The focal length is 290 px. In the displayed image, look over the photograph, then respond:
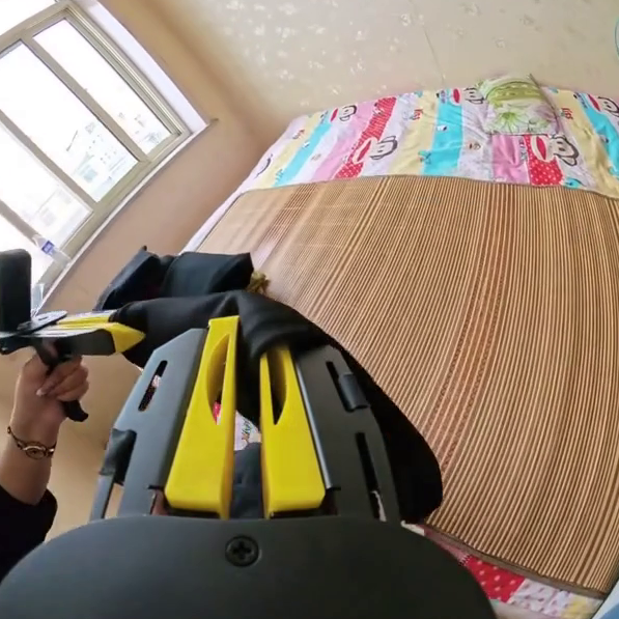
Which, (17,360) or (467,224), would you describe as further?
(17,360)

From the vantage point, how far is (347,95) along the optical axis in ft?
4.43

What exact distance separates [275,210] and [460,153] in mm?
668

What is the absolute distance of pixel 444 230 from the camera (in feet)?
2.16

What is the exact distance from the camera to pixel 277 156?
135.7 centimetres

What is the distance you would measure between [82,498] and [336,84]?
2358 mm

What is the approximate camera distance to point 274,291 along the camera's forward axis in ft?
2.57

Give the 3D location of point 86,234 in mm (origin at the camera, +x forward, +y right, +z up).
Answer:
(1252, -1196, 441)

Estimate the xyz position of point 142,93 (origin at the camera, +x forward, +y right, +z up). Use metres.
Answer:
(1.371, -0.978, 1.431)

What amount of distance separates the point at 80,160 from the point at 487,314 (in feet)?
6.34

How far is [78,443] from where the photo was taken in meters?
1.17

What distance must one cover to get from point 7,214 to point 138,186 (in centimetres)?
75.3

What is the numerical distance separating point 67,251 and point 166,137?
3.274 feet

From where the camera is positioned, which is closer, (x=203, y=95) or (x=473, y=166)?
(x=473, y=166)

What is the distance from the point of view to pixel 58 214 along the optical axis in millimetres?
1138

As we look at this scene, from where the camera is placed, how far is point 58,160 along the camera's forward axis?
3.551 feet

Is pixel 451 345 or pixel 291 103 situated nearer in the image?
pixel 451 345

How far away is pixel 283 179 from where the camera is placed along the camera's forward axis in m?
1.17

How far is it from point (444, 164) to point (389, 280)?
1.570 feet

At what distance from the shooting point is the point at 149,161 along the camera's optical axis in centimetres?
148.9

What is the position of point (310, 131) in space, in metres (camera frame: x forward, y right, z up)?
(1.376, 0.043, 0.924)

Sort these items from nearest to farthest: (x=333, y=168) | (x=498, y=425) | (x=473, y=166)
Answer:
(x=498, y=425), (x=473, y=166), (x=333, y=168)

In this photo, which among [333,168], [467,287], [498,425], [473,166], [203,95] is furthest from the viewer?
[203,95]
